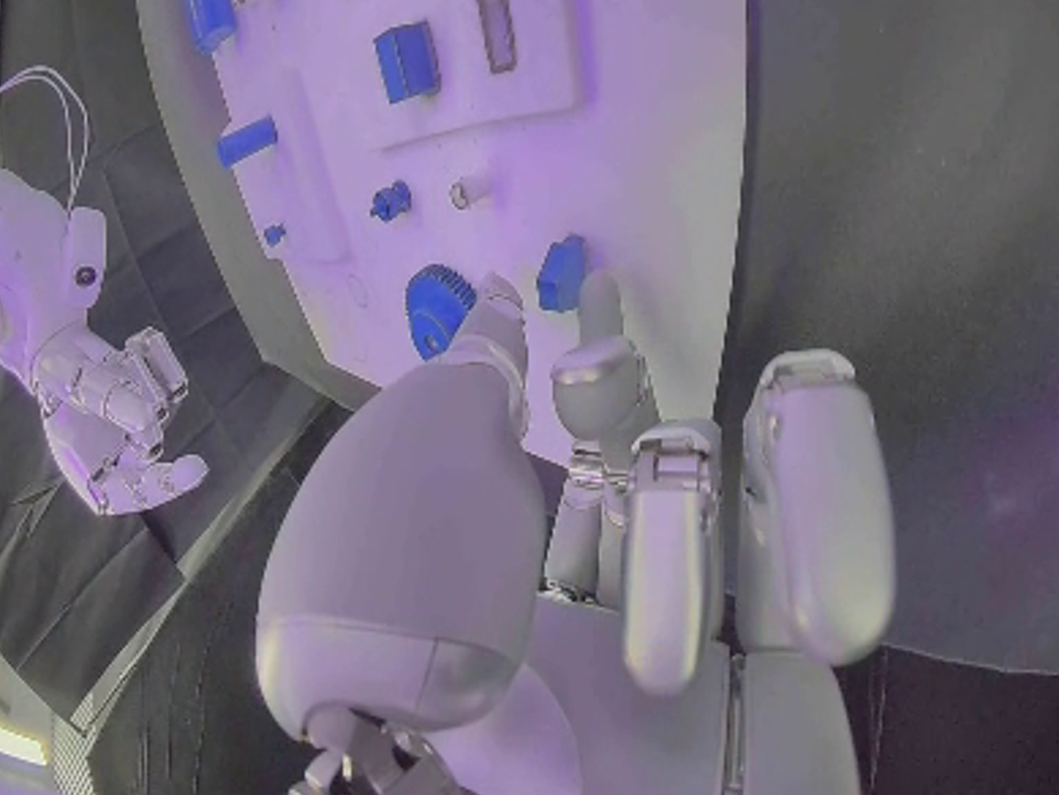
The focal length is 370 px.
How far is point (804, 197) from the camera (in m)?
0.092
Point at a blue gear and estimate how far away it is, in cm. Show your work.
Pixel: (439, 300)
Edge pixels: (413, 339), (454, 271)
Span in the image = √((454 − 413)² + (339 − 271)²) = 79 px
Real span ≈ 4.3 cm
Distance from the camera = focal length × real span ÷ span in the image = 370 × 4.3 ÷ 79 = 20.1 cm
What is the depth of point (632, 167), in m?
0.115
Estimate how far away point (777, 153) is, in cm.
9.0
